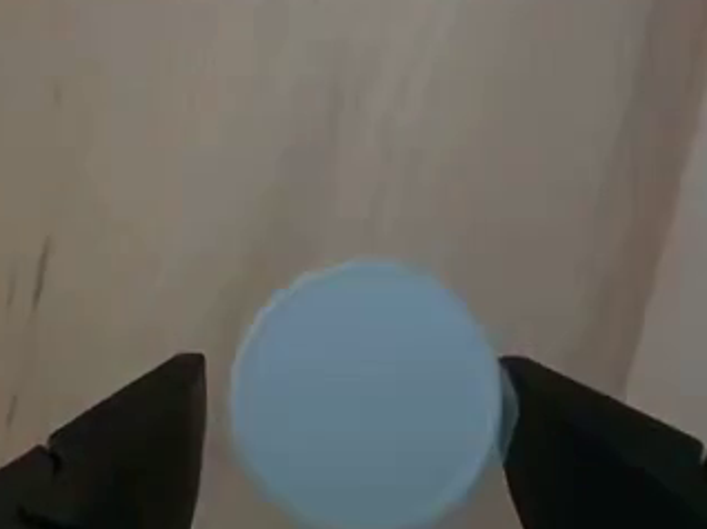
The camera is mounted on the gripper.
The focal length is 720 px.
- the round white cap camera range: 74 mm
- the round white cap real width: 29 mm
